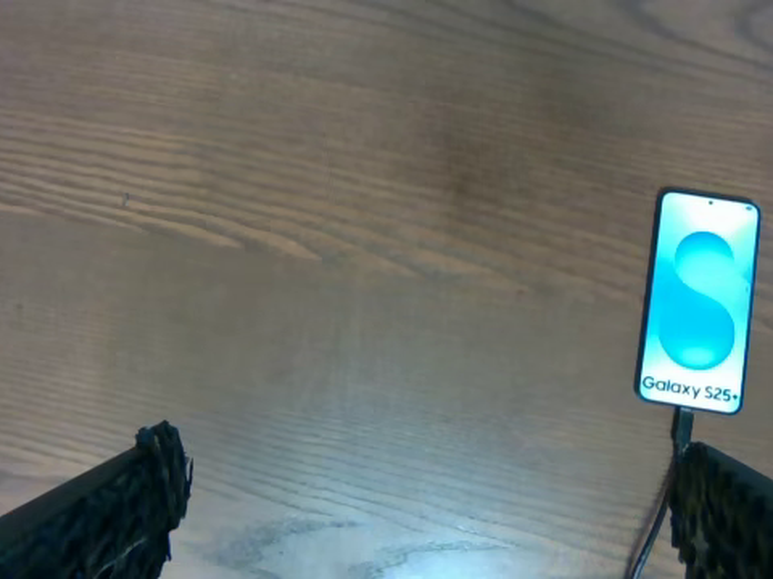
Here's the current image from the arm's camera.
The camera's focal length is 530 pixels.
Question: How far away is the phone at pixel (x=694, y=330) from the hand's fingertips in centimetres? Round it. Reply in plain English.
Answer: 34 cm.

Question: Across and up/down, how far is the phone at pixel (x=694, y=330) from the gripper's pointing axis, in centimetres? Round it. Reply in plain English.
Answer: The gripper should go 19 cm to the right and 12 cm down.

